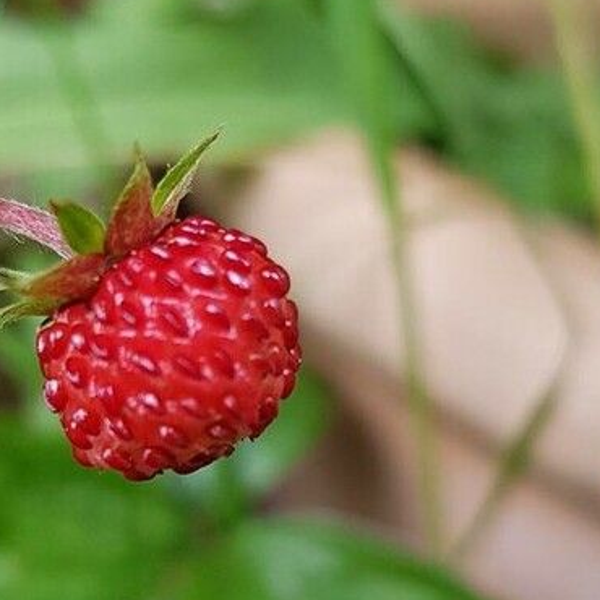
**Give me the width of the wild strawberry fruit at (162, 331), please. Tell me briefly.**
That'd be about 1.2 centimetres.

**I'm wondering how far the wild strawberry fruit at (162, 331) is from the calyx at (93, 242). Tell me briefly.**
roughly 0.5 centimetres

**At what distance from the camera does the calyx appear? Tell me briefly.**
That's 7.7 centimetres.

**the depth at the wild strawberry fruit at (162, 331)? Tell me briefly.**
It's about 7.6 centimetres away.

